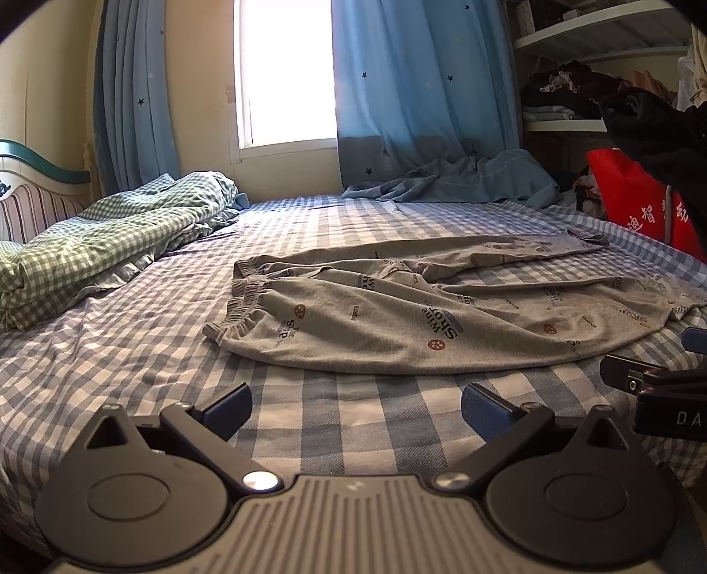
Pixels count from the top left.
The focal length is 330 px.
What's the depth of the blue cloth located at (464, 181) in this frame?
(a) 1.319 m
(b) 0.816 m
(a) 1.319 m

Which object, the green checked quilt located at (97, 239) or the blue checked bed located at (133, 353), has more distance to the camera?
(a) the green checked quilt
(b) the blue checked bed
(a) the green checked quilt

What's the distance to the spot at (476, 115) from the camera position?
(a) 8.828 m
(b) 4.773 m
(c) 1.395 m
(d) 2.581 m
(c) 1.395 m

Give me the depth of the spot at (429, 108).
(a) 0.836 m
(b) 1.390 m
(b) 1.390 m

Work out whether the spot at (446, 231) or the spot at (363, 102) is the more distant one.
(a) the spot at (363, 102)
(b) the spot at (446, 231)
(a) the spot at (363, 102)

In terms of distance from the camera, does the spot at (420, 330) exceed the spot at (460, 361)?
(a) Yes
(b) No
(a) Yes

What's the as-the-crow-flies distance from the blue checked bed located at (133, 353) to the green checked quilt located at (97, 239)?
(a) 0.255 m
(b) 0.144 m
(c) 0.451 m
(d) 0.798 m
(c) 0.451 m

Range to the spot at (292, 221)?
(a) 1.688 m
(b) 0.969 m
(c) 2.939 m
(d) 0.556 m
(b) 0.969 m

